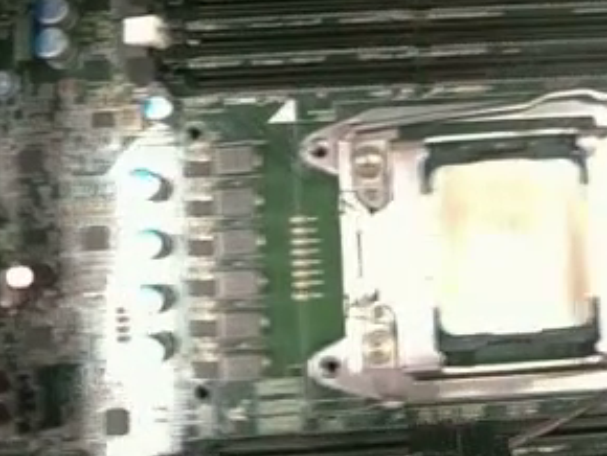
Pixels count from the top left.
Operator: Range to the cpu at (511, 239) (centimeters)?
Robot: Somewhere near 20.8 cm.
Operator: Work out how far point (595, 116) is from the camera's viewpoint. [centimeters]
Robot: Close to 21.1 cm.
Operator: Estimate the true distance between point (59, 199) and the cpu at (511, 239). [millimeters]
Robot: Around 118 mm.
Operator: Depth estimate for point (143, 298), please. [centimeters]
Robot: 21.7 cm or so.
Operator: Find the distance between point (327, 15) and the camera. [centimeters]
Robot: The camera is 22.1 cm from point (327, 15).
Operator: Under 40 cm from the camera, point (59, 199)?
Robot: Yep
